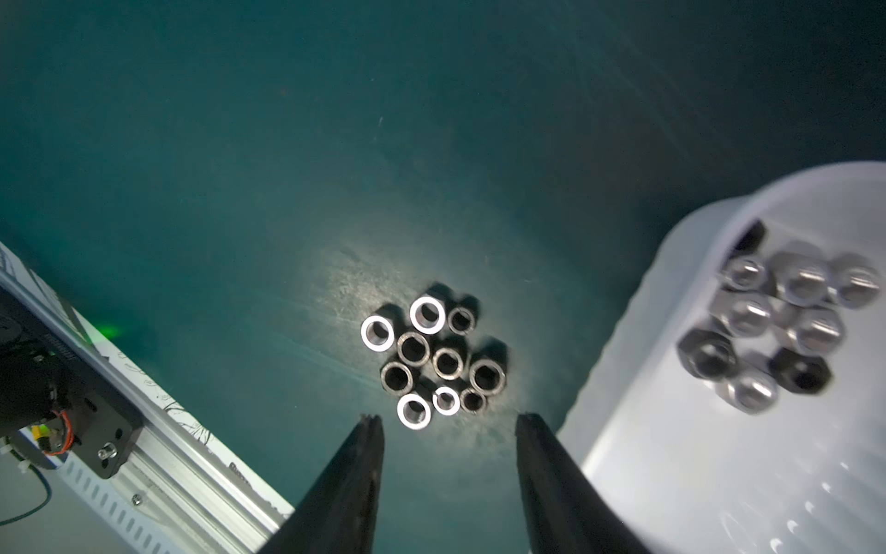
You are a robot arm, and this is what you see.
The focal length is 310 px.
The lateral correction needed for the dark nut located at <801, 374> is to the right.
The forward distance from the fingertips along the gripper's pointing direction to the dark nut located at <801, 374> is 7 cm.
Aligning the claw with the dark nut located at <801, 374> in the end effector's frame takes 20 cm to the right and 4 cm down.
